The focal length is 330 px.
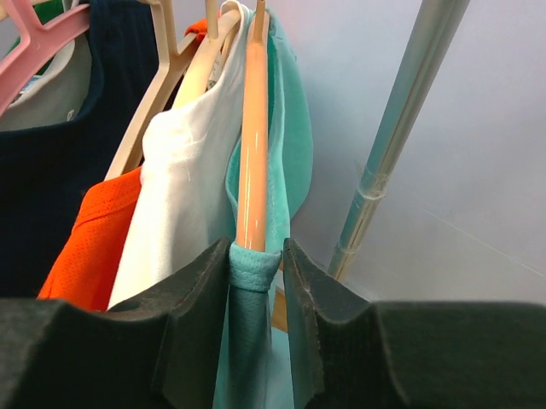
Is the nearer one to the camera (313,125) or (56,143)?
(56,143)

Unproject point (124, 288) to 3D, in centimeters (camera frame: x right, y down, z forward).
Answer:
(-5.5, 3.2, 12.4)

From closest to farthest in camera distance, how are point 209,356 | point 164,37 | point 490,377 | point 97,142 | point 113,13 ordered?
point 490,377 < point 209,356 < point 164,37 < point 97,142 < point 113,13

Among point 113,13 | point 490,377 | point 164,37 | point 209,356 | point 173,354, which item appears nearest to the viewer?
point 490,377

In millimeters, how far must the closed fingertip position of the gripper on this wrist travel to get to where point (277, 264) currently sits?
19

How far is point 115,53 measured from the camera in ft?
0.948

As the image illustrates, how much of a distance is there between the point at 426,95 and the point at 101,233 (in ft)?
0.611

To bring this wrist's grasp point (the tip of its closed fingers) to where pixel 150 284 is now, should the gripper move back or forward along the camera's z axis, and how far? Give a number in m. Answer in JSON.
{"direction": "back", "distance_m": 0.028}

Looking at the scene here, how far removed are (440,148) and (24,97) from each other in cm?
38.2

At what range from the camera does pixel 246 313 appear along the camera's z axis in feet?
0.420

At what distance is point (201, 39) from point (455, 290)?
0.460 meters

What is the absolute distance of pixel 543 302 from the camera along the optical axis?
1.275 feet

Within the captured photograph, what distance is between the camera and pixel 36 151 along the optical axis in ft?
0.673

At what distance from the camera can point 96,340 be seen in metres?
0.044

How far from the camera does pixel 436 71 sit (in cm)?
17.6

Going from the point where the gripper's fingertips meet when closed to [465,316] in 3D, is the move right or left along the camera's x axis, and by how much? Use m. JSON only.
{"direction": "right", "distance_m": 0.026}

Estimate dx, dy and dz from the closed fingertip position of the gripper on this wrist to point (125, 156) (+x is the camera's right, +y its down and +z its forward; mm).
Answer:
(-68, -43, 22)

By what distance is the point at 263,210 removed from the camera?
0.142 m

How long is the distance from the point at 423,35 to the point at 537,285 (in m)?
0.369

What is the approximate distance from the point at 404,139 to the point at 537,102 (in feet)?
0.548

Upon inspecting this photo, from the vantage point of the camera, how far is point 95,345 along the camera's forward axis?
43 millimetres

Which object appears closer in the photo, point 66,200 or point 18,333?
point 18,333

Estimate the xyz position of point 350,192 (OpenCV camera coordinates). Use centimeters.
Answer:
(11.9, -1.5, 49.5)

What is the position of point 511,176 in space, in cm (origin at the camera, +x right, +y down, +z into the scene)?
(24.5, -2.6, 33.4)

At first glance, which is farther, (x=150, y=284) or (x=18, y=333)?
(x=150, y=284)

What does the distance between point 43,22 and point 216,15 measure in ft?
0.492

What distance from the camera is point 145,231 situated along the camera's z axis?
130mm
